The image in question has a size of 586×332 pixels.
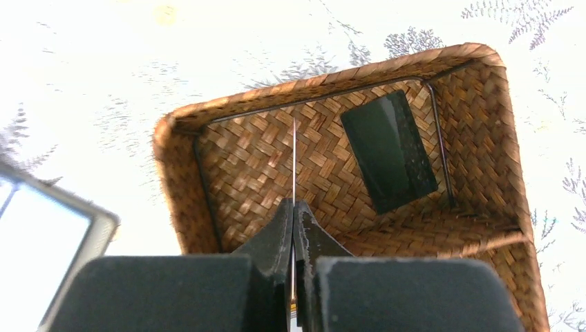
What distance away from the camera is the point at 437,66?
0.615 ft

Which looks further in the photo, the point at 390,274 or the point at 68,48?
the point at 68,48

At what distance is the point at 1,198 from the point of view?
21.4 centimetres

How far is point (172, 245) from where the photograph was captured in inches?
9.09

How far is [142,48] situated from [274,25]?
100 mm

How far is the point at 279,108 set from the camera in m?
0.226

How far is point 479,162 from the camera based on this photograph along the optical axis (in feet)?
0.655

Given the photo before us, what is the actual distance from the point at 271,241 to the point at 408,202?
17.5 centimetres

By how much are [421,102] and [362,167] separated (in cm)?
6.8

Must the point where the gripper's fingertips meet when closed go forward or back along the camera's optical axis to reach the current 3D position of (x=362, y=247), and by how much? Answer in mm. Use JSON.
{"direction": "forward", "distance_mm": 60}

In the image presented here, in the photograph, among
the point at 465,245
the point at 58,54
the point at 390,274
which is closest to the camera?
the point at 390,274

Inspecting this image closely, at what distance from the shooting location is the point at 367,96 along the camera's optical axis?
22.9 cm

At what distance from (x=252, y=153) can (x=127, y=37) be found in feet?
0.411

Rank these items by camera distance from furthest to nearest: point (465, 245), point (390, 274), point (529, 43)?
point (529, 43), point (465, 245), point (390, 274)

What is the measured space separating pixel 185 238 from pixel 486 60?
0.195 meters

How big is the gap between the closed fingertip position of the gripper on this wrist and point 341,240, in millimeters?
93

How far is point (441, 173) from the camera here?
0.773 feet

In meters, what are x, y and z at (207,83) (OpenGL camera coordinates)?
(-0.066, 0.065, -0.224)

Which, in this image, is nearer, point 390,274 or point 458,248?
point 390,274

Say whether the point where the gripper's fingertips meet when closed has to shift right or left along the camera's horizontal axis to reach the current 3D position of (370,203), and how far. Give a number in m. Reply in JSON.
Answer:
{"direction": "right", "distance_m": 0.060}

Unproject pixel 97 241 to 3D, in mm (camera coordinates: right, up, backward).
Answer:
(-151, -55, -225)

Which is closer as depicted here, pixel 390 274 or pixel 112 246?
pixel 390 274

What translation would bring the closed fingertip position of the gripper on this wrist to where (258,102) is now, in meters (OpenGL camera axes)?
(-0.021, 0.058, -0.031)

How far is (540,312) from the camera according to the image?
0.172 meters

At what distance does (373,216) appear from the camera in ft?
0.775

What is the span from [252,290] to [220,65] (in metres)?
0.215

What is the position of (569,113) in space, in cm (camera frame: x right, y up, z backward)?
(22.5, 4.6, -24.3)
